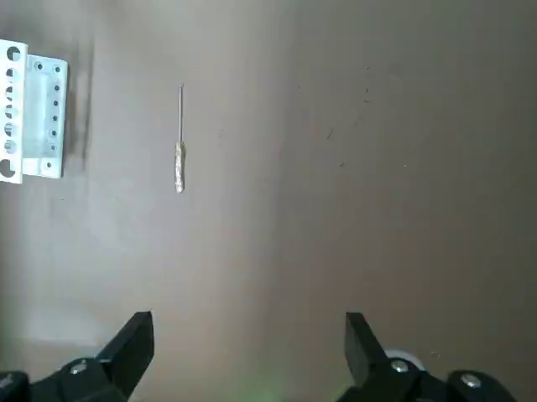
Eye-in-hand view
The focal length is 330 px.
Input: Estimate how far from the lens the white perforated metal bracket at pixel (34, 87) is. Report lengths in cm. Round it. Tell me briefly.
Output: Looks like 55 cm.
